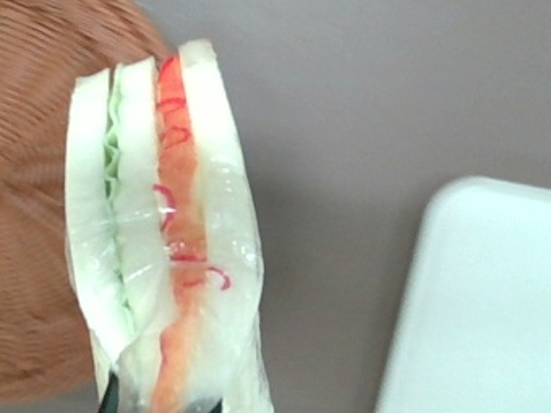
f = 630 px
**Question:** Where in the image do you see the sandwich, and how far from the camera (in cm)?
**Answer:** (164, 238), 15.3 cm

